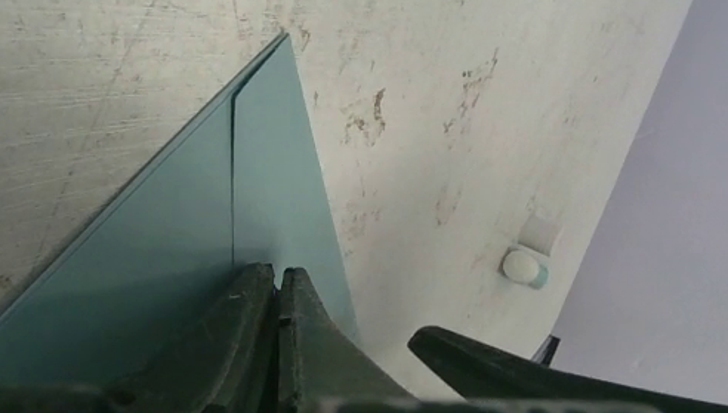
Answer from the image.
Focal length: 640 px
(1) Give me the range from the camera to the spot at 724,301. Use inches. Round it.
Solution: The depth is 29 in.
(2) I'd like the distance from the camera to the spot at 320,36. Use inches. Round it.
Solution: 5 in, roughly.
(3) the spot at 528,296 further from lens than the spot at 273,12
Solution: Yes
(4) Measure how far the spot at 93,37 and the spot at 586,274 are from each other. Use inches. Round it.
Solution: About 31 in.
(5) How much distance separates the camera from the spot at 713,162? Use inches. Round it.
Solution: Roughly 28 in from the viewpoint.
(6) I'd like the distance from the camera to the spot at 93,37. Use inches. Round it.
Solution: About 3 in.
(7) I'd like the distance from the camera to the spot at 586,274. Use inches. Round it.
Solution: The spot at 586,274 sits about 32 in away.
